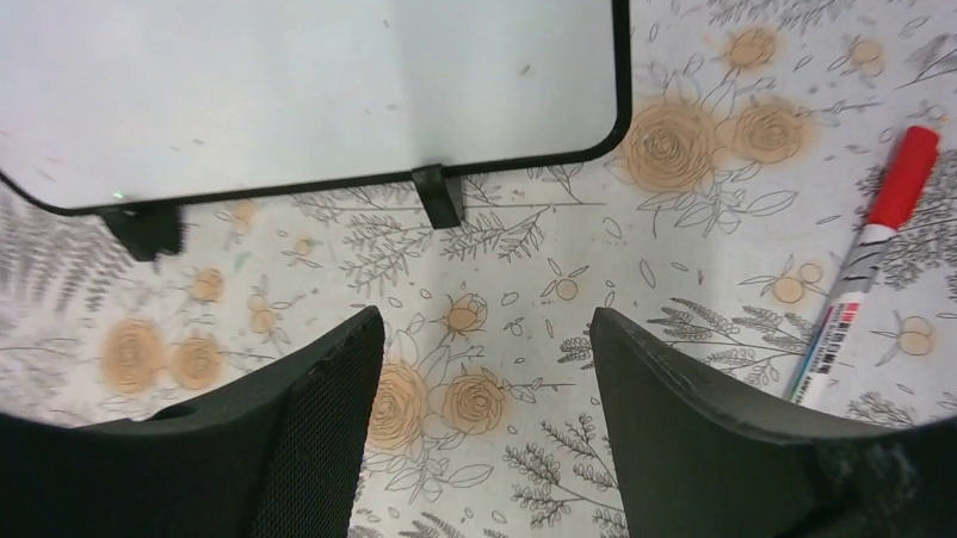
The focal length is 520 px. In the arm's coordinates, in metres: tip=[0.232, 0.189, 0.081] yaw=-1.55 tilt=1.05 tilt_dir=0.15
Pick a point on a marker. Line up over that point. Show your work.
Marker: at (909, 171)
Going straight down, the gripper lands at: (531, 328)
Gap right in the image ~ 0.148 m
Gap up in the image ~ 0.058 m
Image right, in the arm's axes = (cos(yaw), sin(yaw)) = (cos(-1.55), sin(-1.55)) = (0.021, -1.000)
Image up, in the arm's axes = (-sin(yaw), cos(yaw)) = (1.000, 0.021)
Move = gap right * image right + gap up * image up = 0.148 * (0.021, -1.000) + 0.058 * (1.000, 0.021) = (0.061, -0.147) m
Goal = tip + move = (0.232, 0.189) + (0.061, -0.147) = (0.293, 0.042) m
Distance to move = sqrt(0.061**2 + (-0.147)**2) = 0.159 m
Lined up to begin with (within 0.02 m)? 0.159 >= 0.02, so no
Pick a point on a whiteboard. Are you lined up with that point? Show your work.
Whiteboard: at (203, 79)
Going straight down, the gripper lands at: (531, 328)
Gap right in the image ~ -0.113 m
Gap up in the image ~ 0.092 m
Image right, in the arm's axes = (cos(yaw), sin(yaw)) = (cos(-1.55), sin(-1.55)) = (0.021, -1.000)
Image up, in the arm's axes = (-sin(yaw), cos(yaw)) = (1.000, 0.021)
Move = gap right * image right + gap up * image up = -0.113 * (0.021, -1.000) + 0.092 * (1.000, 0.021) = (0.090, 0.115) m
Goal = tip + move = (0.232, 0.189) + (0.090, 0.115) = (0.322, 0.304) m
Distance to move = sqrt(0.090**2 + 0.115**2) = 0.146 m
Lined up (within 0.02 m)? 0.146 >= 0.02, so no
